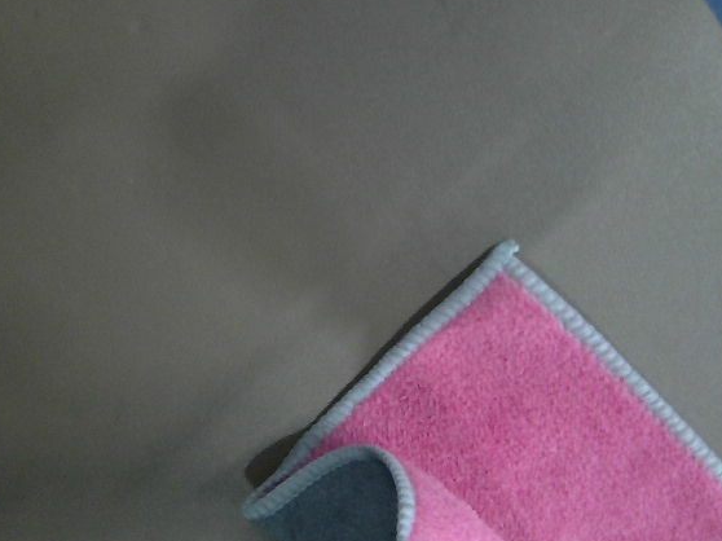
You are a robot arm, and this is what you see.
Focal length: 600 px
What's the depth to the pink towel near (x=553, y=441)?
It's roughly 20 cm from the lens.
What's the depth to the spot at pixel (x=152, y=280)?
It's roughly 19 cm from the lens.
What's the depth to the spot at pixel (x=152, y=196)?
It's roughly 19 cm from the lens.
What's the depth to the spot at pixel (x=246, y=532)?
It's roughly 21 cm from the lens.
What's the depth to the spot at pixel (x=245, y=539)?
It's roughly 21 cm from the lens.
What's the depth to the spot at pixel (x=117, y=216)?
It's roughly 19 cm from the lens.
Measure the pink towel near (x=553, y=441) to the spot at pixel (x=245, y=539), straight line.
Straight line: 11 cm.
